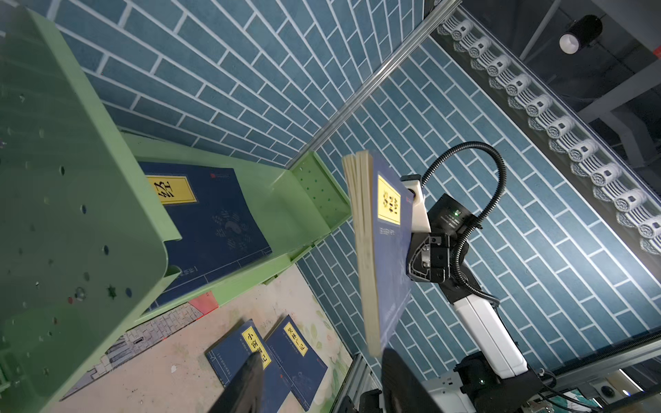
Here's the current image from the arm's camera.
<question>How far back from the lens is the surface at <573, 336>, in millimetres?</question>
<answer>Close to 651 millimetres.</answer>
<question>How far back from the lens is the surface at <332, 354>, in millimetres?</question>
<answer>Close to 777 millimetres.</answer>
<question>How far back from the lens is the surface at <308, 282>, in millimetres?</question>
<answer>Close to 978 millimetres.</answer>
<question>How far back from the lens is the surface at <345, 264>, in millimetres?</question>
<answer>Close to 907 millimetres.</answer>
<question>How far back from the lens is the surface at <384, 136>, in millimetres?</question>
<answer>Close to 825 millimetres.</answer>
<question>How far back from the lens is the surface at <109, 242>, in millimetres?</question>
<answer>Close to 146 millimetres.</answer>
